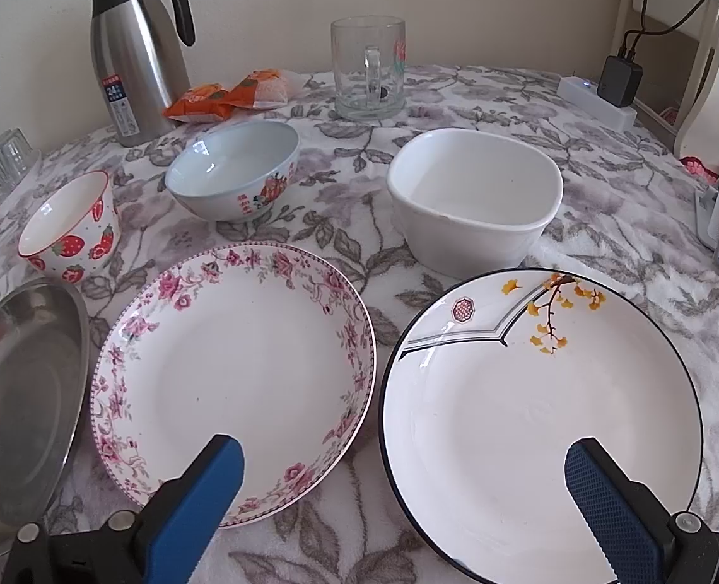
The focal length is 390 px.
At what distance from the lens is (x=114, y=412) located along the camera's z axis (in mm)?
195

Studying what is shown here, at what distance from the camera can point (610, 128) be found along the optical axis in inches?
15.56

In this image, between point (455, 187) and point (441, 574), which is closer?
point (441, 574)

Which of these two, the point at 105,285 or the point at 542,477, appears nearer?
the point at 542,477

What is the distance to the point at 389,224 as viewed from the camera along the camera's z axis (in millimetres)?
290

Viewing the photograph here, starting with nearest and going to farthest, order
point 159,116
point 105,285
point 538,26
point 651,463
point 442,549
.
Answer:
1. point 442,549
2. point 651,463
3. point 105,285
4. point 159,116
5. point 538,26

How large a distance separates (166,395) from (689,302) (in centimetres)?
38.0

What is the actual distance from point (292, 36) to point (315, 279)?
48.4cm

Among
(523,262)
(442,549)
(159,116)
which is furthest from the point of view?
(159,116)

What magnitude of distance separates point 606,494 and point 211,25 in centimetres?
68.7

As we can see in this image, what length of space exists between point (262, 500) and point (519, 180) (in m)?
0.26

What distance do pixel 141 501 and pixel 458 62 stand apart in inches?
26.68

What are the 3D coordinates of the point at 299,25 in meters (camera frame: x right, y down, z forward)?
(-0.103, -0.414, 0.494)

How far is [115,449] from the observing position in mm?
175

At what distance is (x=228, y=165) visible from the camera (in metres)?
0.32

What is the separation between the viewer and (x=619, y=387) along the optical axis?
0.622 feet

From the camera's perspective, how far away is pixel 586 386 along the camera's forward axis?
0.636 feet

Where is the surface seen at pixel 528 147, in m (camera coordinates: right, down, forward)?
(0.118, -0.106, 0.245)

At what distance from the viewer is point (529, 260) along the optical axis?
0.25 metres

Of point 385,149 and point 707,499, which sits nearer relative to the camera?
point 707,499

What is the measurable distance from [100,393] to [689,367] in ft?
1.26

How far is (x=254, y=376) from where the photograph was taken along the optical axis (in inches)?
8.54

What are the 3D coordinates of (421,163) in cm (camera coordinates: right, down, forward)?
(4.3, -9.3, 26.4)
